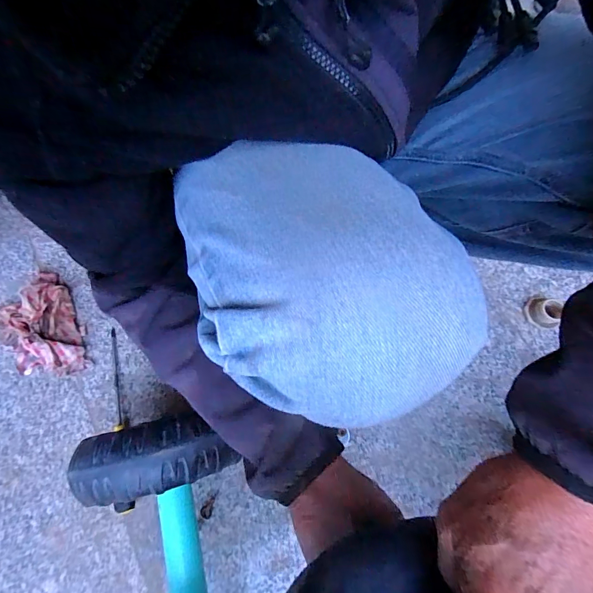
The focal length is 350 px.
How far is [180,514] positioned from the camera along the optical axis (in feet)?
1.253

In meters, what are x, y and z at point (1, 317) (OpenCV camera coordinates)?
(-0.462, 0.033, 0.513)

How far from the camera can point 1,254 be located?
22.10 inches

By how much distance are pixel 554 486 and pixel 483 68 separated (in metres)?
0.300

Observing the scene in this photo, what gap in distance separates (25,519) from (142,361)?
0.252 metres

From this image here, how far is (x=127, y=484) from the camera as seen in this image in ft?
1.022

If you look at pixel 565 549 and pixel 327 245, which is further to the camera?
pixel 565 549

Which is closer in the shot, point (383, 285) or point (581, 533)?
point (383, 285)

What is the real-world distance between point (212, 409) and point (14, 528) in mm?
417

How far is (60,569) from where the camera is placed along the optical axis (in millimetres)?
462

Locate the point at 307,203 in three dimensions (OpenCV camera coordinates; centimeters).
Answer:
(0.4, -4.4, 15.9)

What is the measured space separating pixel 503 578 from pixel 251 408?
0.180 m

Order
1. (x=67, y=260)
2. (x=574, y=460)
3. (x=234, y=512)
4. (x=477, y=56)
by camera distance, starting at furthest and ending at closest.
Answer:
(x=67, y=260), (x=234, y=512), (x=477, y=56), (x=574, y=460)

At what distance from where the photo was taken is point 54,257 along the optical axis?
0.569 metres

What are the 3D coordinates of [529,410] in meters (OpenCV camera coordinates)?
(0.111, 0.054, 0.182)

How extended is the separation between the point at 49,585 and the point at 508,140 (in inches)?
28.32

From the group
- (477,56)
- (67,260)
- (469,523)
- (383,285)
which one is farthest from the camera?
(67,260)

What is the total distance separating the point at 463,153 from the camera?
30.3cm

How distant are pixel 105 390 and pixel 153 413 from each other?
0.085 metres

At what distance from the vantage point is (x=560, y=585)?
16.9cm

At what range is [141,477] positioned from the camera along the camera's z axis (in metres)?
0.313

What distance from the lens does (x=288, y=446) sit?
28.6 centimetres

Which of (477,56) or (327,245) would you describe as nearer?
(327,245)
